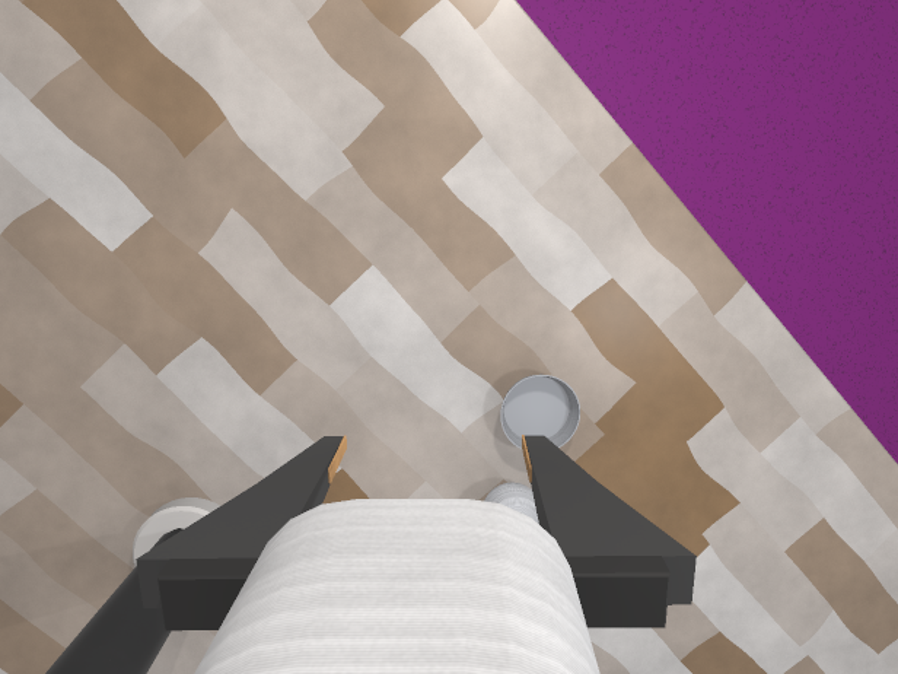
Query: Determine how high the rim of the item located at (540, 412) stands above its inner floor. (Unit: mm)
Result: 17 mm
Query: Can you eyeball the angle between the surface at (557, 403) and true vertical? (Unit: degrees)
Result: 90°
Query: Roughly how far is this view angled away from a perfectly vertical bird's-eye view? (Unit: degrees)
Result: 10°
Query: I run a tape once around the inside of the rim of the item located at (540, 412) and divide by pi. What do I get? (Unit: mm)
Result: 70 mm
